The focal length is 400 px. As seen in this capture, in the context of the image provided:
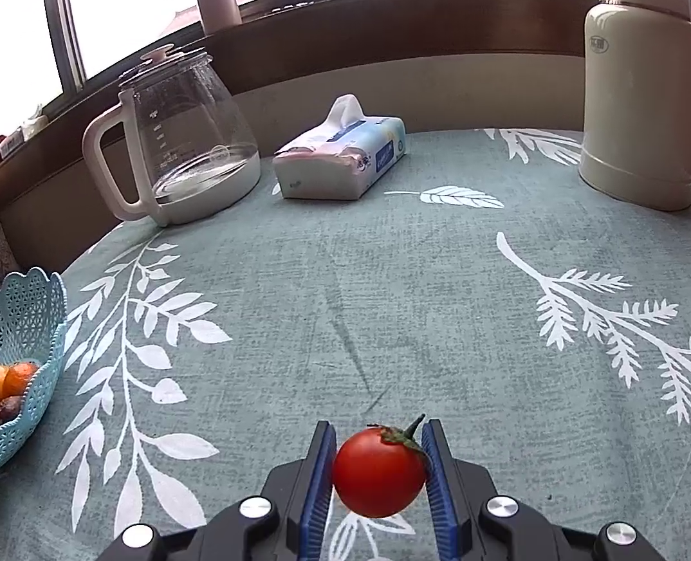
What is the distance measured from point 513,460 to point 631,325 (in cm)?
10.8

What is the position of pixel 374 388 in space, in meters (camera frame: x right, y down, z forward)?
(0.013, 0.052, 0.184)

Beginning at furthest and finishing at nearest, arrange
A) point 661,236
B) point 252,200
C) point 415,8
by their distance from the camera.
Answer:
1. point 415,8
2. point 252,200
3. point 661,236

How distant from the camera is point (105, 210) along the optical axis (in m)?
0.722

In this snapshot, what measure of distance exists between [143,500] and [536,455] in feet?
0.598

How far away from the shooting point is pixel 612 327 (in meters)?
0.175

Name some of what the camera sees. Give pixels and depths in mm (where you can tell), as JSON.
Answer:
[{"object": "glass kettle", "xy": [183, 132]}, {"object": "red tomato", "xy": [380, 474], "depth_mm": 97}, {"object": "teal leaf-print cloth", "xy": [383, 305], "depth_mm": 231}, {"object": "cream thermos", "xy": [647, 79], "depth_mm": 223}, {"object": "basket", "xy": [7, 318]}, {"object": "tissue pack", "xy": [343, 154], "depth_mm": 348}]

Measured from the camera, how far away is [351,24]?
19.57 inches

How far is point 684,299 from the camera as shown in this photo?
177 mm

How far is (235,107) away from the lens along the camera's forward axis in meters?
0.428

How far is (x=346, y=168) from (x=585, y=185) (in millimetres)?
229

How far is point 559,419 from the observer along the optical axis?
5.69 inches

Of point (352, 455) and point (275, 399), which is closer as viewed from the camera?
point (352, 455)

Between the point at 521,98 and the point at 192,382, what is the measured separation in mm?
566

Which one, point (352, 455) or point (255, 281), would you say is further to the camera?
point (255, 281)

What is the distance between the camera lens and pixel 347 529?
0.422ft

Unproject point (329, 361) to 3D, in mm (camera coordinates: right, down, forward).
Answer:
(-8, 42, 205)

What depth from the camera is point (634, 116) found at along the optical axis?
0.820 feet
